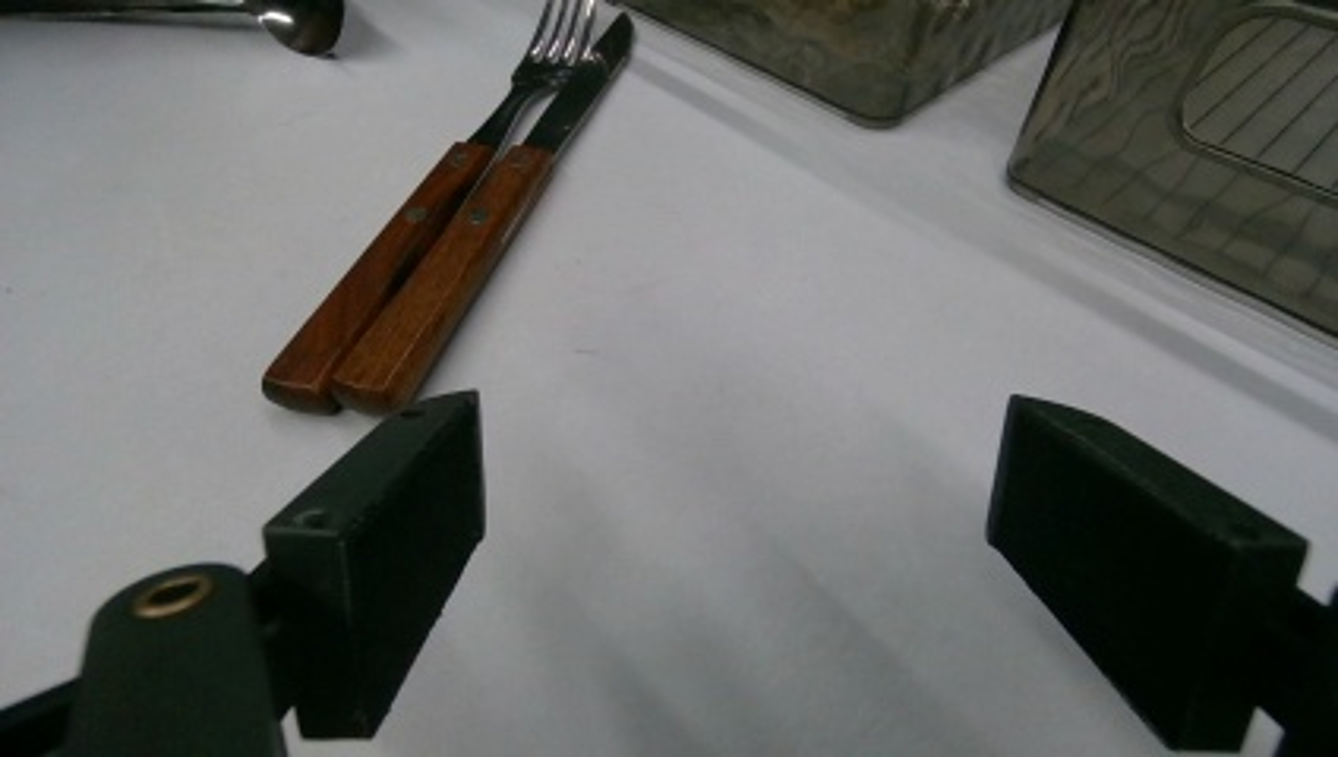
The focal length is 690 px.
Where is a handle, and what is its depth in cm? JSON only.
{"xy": [383, 370], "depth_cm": 14.6}
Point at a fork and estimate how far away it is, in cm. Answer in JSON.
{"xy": [295, 383], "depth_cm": 14.7}
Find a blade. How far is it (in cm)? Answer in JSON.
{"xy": [572, 102], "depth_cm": 22.7}
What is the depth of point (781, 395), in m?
0.155
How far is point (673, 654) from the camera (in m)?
0.120
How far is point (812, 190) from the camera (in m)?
0.202
